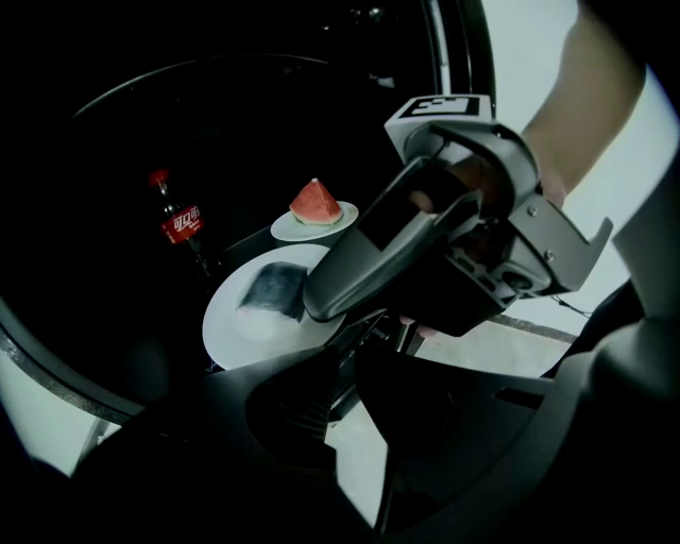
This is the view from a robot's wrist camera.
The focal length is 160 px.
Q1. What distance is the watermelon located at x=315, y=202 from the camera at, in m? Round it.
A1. I'd estimate 0.22 meters.

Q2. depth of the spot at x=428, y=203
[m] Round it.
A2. I'd say 0.08 meters.

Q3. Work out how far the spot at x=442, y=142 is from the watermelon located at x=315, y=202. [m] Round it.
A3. approx 0.18 meters

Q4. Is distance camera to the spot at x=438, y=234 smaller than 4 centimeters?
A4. nope

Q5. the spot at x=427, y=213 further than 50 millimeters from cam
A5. yep

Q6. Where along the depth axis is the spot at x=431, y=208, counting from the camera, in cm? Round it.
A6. 8 centimeters from the camera.

